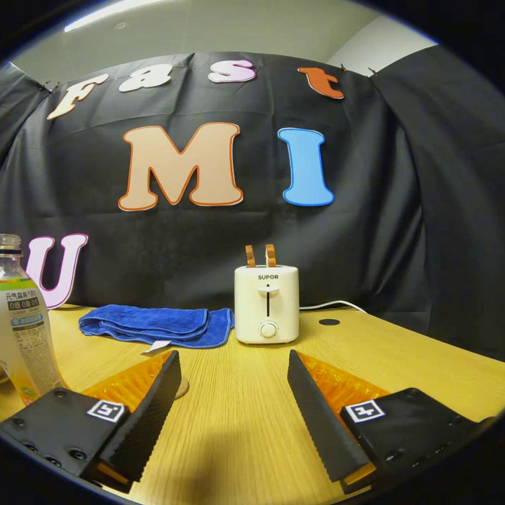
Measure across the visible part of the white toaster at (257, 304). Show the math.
Physical span ~ 12.5 cm
Edges: (234, 304), (298, 304)
Apparent span = 298 - 234 = 64 px
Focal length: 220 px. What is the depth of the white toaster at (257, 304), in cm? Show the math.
Distance = focal length * physical span / apparent span = 220 * 12.5 / 64 = 43.0 cm
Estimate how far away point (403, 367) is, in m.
0.242
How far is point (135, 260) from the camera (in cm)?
67.0
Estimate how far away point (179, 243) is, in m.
0.660
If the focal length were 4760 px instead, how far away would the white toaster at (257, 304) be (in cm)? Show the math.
Distance = focal length * physical span / apparent span = 4760 * 12.5 / 64 = 929.7 cm
